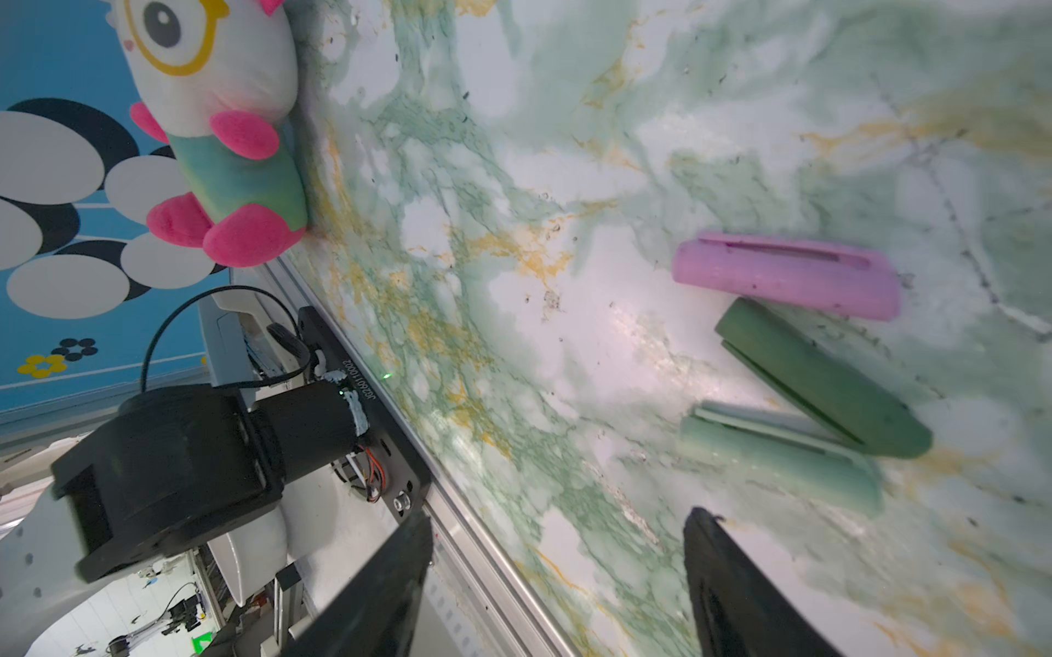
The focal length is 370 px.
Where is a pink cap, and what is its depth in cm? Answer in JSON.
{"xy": [786, 276], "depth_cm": 10.6}
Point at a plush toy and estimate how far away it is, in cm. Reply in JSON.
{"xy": [216, 113], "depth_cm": 22.6}
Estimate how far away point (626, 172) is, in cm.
13.9
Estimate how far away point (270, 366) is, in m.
0.36
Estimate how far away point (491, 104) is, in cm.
17.0
